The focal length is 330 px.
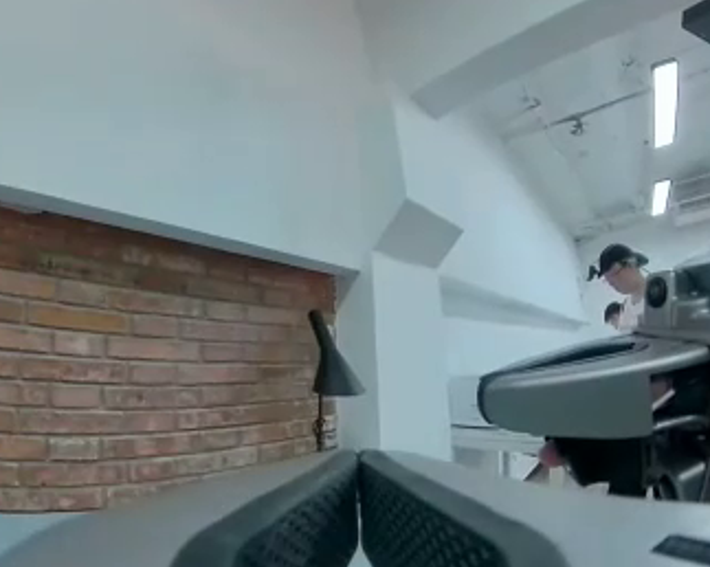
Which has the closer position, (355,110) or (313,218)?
(313,218)

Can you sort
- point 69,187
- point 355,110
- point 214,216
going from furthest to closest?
point 355,110
point 214,216
point 69,187

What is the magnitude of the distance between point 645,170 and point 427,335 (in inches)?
178.47

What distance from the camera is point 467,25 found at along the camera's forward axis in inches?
42.08

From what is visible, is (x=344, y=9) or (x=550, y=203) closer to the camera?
(x=344, y=9)

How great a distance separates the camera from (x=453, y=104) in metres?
1.27

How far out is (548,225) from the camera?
369.3 cm

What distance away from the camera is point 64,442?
54.1 centimetres

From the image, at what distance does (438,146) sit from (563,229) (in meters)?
4.36

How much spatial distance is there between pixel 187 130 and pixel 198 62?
24.4cm

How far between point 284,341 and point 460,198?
88.6 centimetres

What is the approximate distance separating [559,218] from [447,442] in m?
4.45

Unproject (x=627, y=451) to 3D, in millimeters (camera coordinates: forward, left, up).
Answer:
(122, -130, -80)

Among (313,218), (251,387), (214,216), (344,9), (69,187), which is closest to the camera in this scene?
(69,187)

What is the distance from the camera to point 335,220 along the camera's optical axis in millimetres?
1065

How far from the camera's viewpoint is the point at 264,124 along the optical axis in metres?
0.92

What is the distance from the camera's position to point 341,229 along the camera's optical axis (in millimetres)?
1082

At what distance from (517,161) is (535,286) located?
139.9cm

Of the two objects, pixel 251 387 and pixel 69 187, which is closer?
pixel 69 187

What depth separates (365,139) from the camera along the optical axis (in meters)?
1.18

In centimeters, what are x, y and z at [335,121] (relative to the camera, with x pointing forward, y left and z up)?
(115.7, 7.2, 59.9)

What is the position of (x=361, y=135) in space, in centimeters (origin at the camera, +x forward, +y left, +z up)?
(119.8, -2.5, 56.4)

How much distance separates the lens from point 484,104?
2.45 metres
